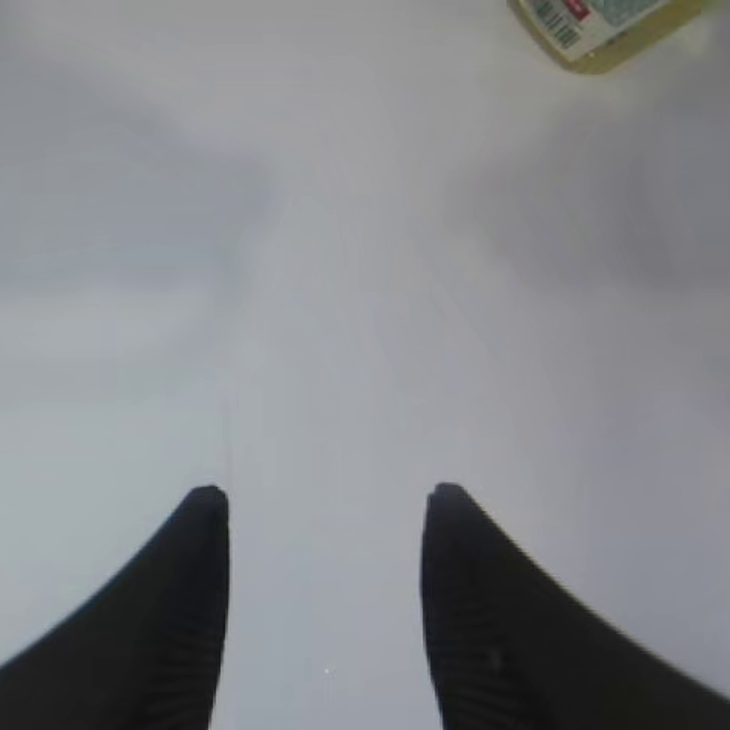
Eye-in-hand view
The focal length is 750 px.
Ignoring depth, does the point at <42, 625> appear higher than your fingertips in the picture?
No.
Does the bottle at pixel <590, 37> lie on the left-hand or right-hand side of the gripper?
Looks like right.
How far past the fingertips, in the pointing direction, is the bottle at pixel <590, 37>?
Roughly 0.150 m ahead of the tips.
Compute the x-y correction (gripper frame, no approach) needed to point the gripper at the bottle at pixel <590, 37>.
It's 0.083 m right and 0.077 m up in the gripper's frame.
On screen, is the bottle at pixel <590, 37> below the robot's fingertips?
No.
